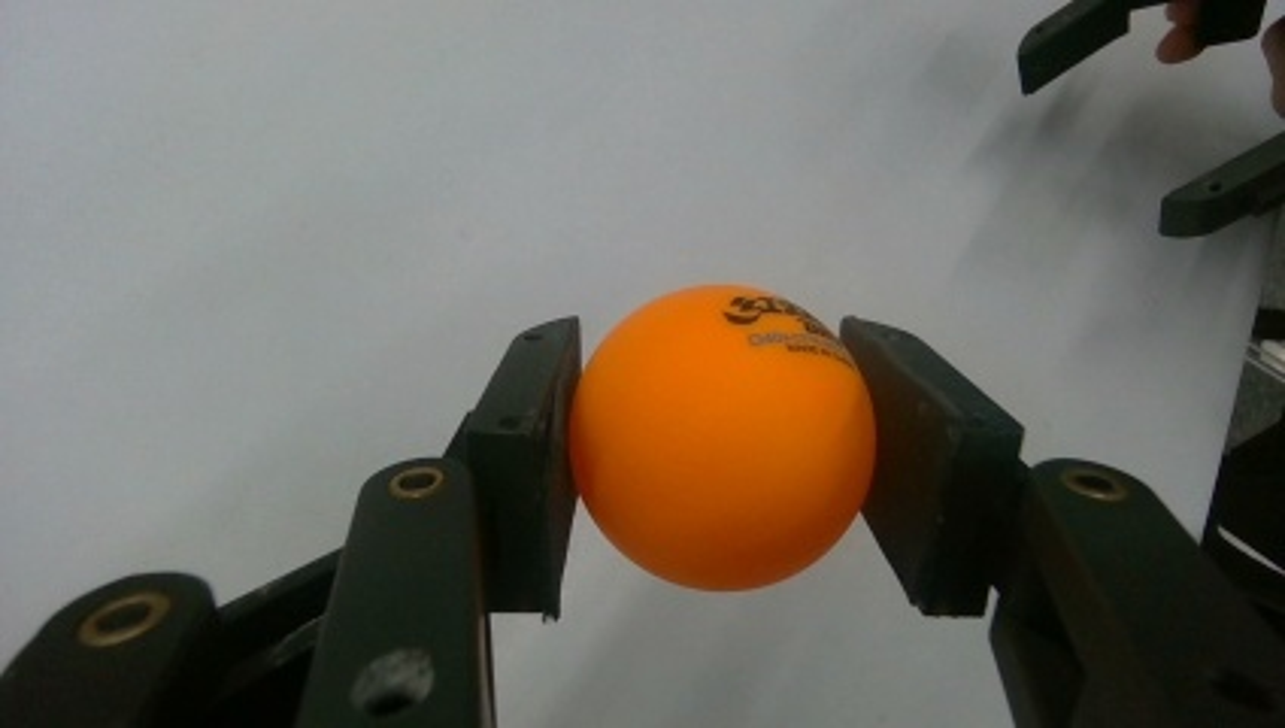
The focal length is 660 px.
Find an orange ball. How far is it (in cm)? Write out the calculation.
Location: (719, 411)
Opposite edges: (571, 438), (874, 438)
Span in pixels = 874 - 571 = 303 px
Actual span: about 4.0 cm
Depth = focal length * actual span / span in pixels = 660 * 4.0 / 303 = 8.7 cm
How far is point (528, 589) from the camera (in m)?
0.08
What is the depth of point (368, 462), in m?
0.18
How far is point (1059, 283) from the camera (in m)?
0.25
